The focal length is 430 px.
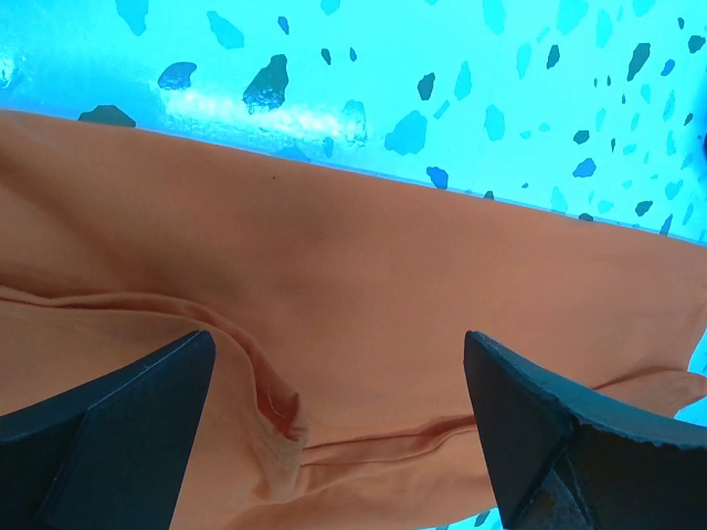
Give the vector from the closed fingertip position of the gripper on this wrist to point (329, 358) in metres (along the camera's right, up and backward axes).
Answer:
(-0.007, -0.019, -0.063)

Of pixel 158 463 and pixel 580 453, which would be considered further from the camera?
pixel 158 463

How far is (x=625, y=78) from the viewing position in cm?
25.5

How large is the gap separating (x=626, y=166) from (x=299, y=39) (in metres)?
0.23

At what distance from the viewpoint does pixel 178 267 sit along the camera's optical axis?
167 millimetres

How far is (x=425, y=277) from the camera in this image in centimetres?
22.5

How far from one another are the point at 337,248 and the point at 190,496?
0.436 ft

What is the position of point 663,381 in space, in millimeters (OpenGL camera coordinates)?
(263, -98, -369)

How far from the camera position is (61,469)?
0.07 m

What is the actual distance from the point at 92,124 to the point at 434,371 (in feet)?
0.65

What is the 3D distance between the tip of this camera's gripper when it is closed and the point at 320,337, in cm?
5.9

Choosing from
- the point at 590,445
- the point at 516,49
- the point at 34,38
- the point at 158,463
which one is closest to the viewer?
the point at 590,445

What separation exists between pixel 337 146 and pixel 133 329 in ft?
0.36

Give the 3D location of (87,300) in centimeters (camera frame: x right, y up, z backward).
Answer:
(-9.8, -1.2, -15.3)

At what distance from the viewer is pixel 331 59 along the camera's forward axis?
0.562ft

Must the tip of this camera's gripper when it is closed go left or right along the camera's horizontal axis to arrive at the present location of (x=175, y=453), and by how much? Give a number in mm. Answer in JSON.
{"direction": "left", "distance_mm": 42}

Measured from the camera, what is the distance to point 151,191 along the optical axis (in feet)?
0.51

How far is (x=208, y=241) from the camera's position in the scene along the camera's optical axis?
0.555 ft

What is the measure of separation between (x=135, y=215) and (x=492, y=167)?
0.17 m

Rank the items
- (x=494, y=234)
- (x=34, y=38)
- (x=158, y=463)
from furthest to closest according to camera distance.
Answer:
(x=494, y=234) → (x=34, y=38) → (x=158, y=463)

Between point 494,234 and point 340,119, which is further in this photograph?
point 494,234

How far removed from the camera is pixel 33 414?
78mm

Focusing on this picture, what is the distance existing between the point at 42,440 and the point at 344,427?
17.4 cm

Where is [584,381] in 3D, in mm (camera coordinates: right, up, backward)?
(170, -86, -324)

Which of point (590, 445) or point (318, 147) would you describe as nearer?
point (590, 445)

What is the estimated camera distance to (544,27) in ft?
0.71

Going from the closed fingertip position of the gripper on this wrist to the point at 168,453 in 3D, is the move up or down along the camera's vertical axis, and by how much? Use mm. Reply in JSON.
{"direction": "down", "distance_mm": 24}
